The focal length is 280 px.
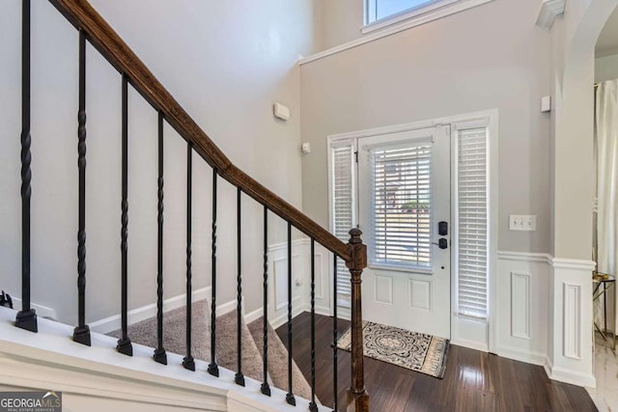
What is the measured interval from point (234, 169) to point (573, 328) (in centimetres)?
265

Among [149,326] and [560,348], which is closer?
[149,326]

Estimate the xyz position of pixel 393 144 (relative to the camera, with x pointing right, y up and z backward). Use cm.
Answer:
(88, 64, -294)

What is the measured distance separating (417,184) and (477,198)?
530 mm

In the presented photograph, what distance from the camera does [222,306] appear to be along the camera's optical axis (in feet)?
7.85

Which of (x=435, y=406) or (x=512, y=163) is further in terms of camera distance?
(x=512, y=163)

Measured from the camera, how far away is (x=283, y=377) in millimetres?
1761

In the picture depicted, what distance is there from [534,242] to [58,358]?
2.95m

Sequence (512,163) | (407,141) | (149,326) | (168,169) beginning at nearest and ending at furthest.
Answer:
(149,326) → (168,169) → (512,163) → (407,141)

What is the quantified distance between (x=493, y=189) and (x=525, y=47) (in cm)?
118

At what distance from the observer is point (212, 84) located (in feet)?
7.79

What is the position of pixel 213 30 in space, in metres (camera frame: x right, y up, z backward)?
(-0.80, 1.49, -2.38)

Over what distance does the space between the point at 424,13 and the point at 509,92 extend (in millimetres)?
1504

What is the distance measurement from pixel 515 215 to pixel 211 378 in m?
2.56

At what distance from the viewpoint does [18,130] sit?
1387mm

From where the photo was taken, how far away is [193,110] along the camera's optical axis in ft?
7.27

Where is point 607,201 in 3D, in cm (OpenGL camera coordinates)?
(283, 5, -267)

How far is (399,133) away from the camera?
2.89 meters

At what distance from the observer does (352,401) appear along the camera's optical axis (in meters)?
1.41

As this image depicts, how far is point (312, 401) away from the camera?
1.33 meters

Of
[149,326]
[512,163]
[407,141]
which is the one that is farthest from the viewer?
[407,141]

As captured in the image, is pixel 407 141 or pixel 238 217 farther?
pixel 407 141

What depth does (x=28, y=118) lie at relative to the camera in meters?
0.65
